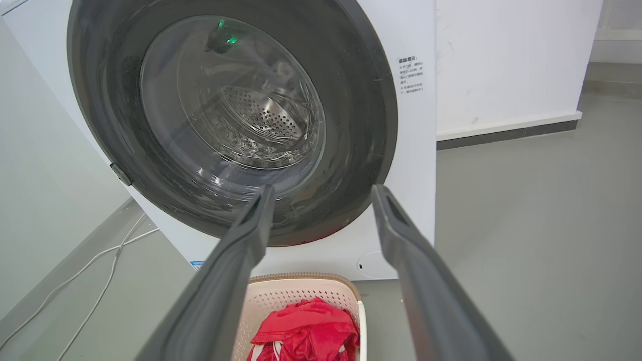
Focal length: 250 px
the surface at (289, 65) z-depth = 14.4 inches
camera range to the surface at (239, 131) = 18.7 inches
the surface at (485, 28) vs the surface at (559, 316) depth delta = 12.0 inches
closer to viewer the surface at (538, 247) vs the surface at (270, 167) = The surface at (270, 167)
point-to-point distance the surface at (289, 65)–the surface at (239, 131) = 6.7 inches
